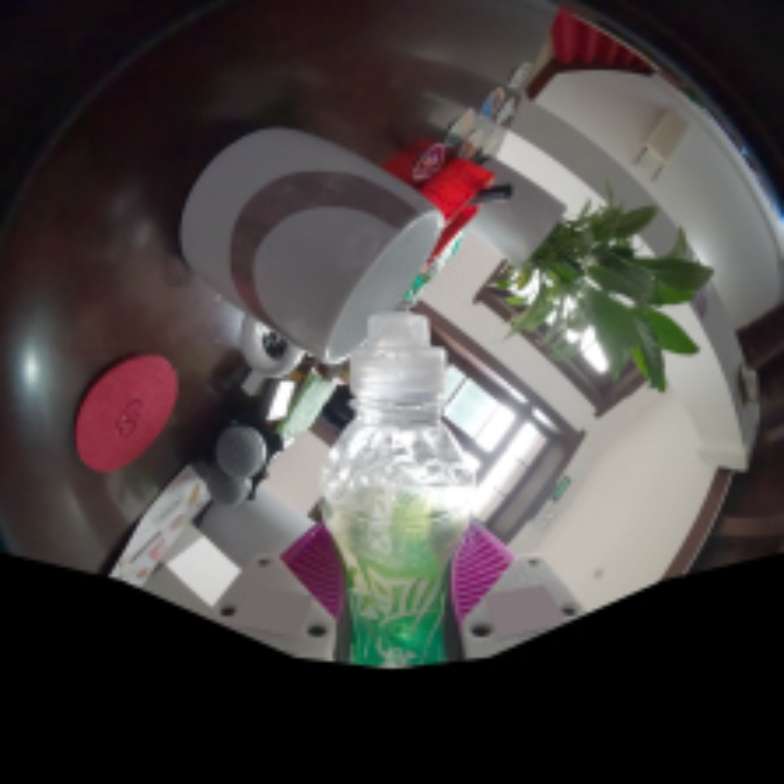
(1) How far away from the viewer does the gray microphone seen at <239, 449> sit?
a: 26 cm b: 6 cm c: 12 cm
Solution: a
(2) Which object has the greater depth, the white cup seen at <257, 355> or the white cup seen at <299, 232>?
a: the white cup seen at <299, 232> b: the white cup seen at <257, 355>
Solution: b
